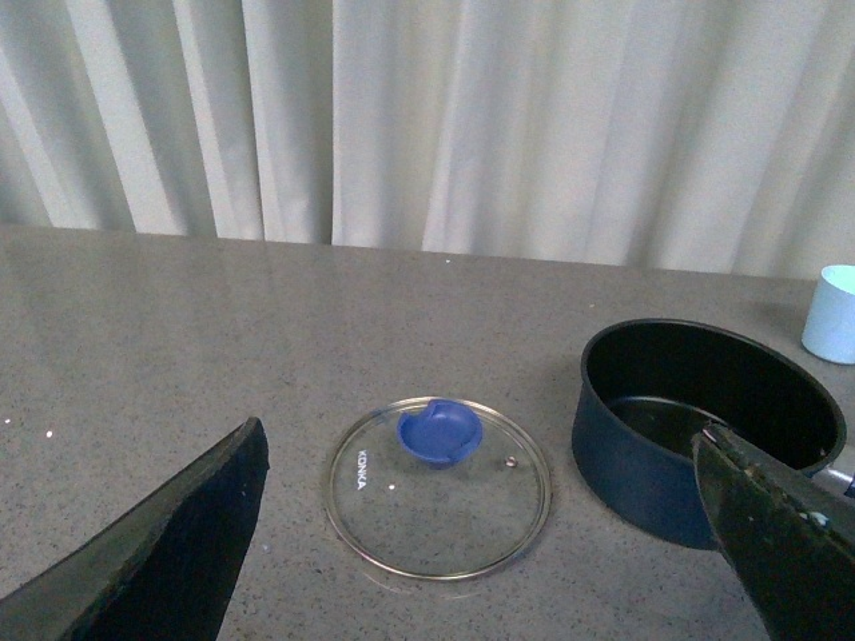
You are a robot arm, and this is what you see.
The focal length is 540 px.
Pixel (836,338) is 2.7 cm above the table.
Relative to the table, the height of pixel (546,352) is 0.0 cm.
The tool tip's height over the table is 23.8 cm.
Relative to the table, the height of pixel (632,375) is 3.1 cm.
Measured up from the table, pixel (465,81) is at 22.8 cm.
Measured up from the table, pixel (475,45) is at 26.6 cm.
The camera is 31.0 cm above the table.
